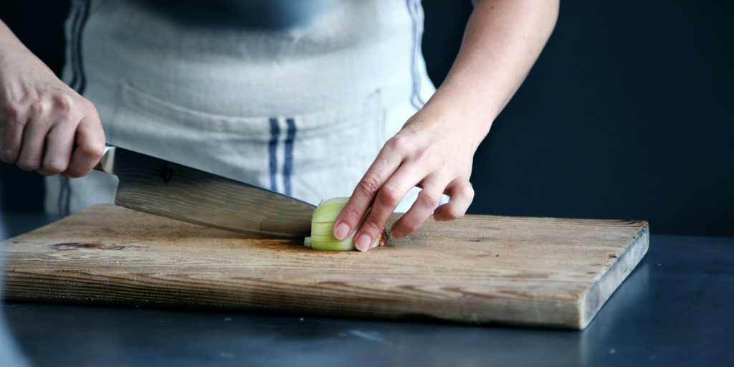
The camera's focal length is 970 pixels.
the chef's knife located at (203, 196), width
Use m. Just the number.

0.048

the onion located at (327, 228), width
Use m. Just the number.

0.066

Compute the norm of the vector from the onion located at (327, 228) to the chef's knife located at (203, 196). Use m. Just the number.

0.136

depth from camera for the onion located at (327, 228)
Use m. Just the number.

0.866

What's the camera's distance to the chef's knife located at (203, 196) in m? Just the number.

0.921

